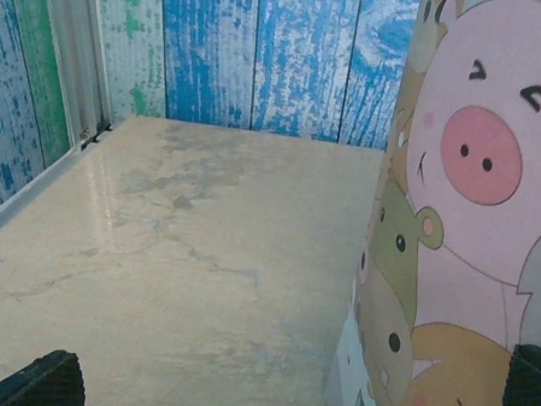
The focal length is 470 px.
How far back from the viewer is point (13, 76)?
1.368 feet

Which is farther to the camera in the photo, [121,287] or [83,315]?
[121,287]

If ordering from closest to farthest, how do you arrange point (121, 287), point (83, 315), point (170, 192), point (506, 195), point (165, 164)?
point (506, 195)
point (83, 315)
point (121, 287)
point (170, 192)
point (165, 164)

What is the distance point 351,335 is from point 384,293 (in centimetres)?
4.5

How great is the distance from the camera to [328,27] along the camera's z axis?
0.449 metres

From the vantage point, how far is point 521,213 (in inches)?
3.68

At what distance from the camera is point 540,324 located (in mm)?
88

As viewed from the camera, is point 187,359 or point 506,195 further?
point 187,359

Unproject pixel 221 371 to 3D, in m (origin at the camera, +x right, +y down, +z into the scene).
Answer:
(-0.025, 0.087, 0.242)

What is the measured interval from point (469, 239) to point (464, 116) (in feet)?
0.097

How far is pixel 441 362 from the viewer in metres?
0.123

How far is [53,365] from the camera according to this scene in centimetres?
8.7

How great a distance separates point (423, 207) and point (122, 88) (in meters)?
0.452

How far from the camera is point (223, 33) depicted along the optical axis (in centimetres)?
46.9

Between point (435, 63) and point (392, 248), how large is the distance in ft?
0.192

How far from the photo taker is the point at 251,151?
1.496ft

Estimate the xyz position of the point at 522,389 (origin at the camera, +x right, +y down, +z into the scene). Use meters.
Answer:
(0.048, 0.036, 0.086)

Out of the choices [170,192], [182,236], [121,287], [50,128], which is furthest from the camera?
[50,128]

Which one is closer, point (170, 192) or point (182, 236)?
point (182, 236)

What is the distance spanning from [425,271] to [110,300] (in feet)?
0.681

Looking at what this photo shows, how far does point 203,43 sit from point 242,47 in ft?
0.133

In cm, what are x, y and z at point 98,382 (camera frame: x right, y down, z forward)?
(-8.5, 8.8, 23.3)

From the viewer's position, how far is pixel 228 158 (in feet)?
1.437
